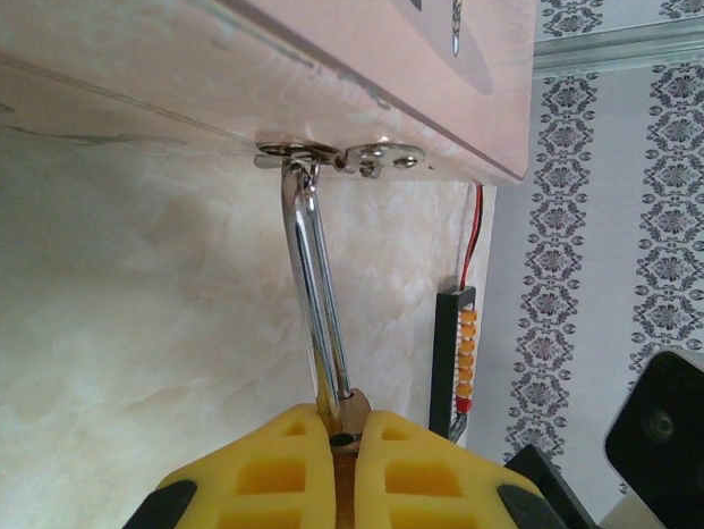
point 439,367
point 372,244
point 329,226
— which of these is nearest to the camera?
point 329,226

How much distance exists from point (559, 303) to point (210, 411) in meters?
0.55

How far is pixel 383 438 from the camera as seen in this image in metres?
0.08

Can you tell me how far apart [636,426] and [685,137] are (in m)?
0.60

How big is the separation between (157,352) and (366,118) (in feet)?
0.34

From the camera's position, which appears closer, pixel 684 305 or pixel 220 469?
pixel 220 469

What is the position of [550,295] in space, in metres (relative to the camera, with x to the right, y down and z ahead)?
(0.267, 0.042, 0.604)

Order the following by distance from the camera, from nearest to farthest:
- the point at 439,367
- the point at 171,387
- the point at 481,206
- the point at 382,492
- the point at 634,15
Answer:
the point at 382,492 < the point at 171,387 < the point at 439,367 < the point at 481,206 < the point at 634,15

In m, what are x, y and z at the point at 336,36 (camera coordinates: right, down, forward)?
(-0.002, -0.024, 0.048)

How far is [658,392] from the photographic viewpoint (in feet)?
0.41

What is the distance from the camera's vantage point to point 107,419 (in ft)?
0.39

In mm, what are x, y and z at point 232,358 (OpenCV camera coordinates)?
(-44, 34, 163)

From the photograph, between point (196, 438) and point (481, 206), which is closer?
point (196, 438)

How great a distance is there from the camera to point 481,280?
0.54 meters

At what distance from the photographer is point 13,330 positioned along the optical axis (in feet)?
0.32

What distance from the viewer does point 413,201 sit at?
0.32 m

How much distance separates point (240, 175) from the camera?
0.524 feet

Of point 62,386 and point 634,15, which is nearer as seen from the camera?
point 62,386

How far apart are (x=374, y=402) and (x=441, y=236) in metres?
0.16

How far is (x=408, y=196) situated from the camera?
1.013 ft

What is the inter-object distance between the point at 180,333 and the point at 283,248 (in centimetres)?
6.0

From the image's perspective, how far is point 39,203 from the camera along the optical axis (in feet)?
0.33
